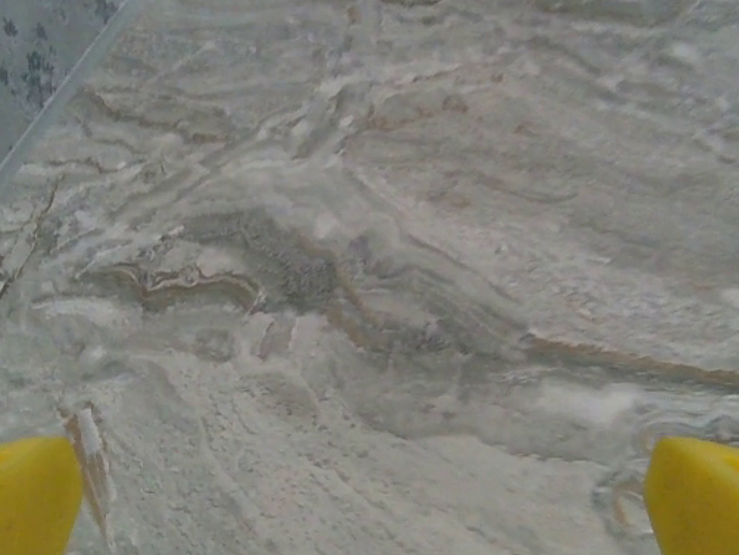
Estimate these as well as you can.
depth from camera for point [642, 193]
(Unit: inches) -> 10.8 inches
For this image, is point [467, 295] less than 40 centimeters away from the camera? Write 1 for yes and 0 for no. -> 1
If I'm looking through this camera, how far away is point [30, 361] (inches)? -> 9.5 inches
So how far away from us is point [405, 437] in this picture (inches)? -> 8.4 inches
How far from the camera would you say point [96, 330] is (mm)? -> 248 millimeters
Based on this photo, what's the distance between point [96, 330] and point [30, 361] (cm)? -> 2.9 centimeters
